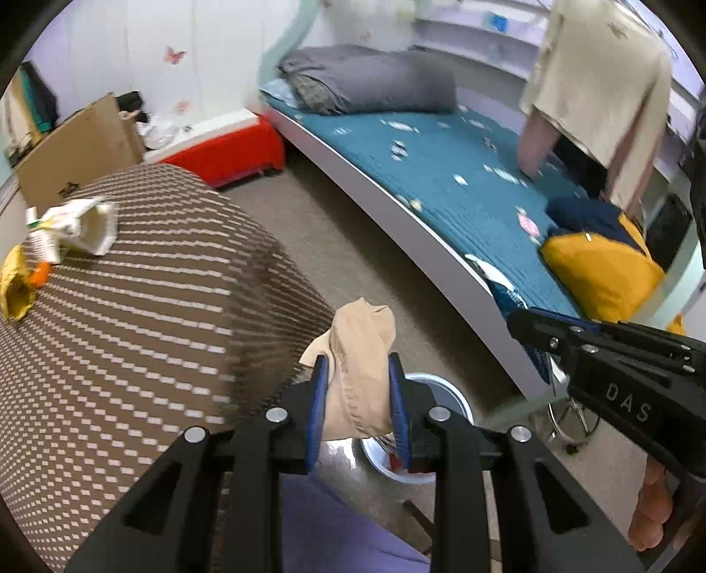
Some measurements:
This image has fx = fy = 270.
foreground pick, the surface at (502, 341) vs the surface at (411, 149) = the surface at (502, 341)
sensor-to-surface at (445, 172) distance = 77 centimeters
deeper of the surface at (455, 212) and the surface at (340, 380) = the surface at (455, 212)
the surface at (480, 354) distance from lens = 88 centimeters
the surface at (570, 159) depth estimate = 84 centimeters
